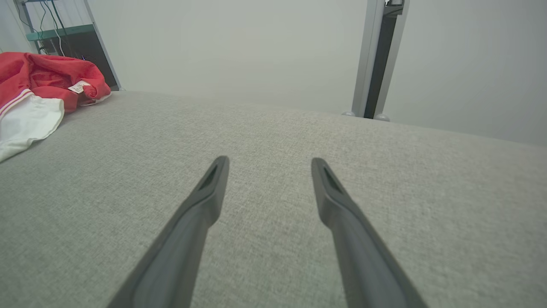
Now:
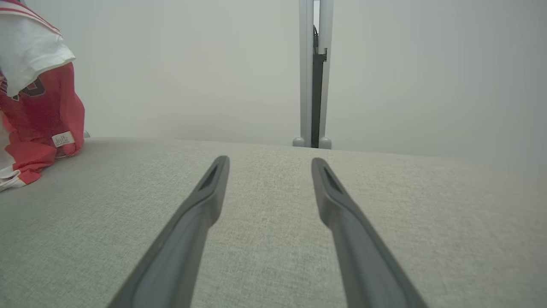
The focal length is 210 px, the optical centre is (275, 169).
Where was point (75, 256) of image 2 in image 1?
[61, 222]
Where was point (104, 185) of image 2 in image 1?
[120, 137]
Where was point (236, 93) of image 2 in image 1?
[281, 51]
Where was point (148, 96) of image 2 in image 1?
[185, 53]
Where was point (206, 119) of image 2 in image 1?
[244, 83]
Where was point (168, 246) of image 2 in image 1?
on the gripper
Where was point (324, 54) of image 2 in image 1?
[399, 5]
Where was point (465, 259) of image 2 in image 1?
out of view
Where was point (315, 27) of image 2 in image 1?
out of view
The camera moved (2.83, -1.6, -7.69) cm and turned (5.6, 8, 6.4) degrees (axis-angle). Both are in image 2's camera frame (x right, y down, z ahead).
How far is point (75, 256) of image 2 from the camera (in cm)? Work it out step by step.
Match in image 1: (61, 222)
Lens distortion: too large to triangulate
Depth ≈ 18.8 cm
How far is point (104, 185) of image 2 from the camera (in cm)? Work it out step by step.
Match in image 1: (120, 137)
Lens distortion: small
With the camera's turn undone = (120, 137) rotated by (-5.6, -8, -6.4) degrees = (69, 176)
Shift in x = 69 − 104 = -35 px
Pixels from centre = 69 − 275 = -206 px
Depth = (focal length × move right − pixels from centre × move ahead) / shift = (210 × 2.83 − (-206) × (-7.69)) / (-35) = (594.3 − 1584.14) / (-35) = -989.84 / (-35) = 28.3 cm
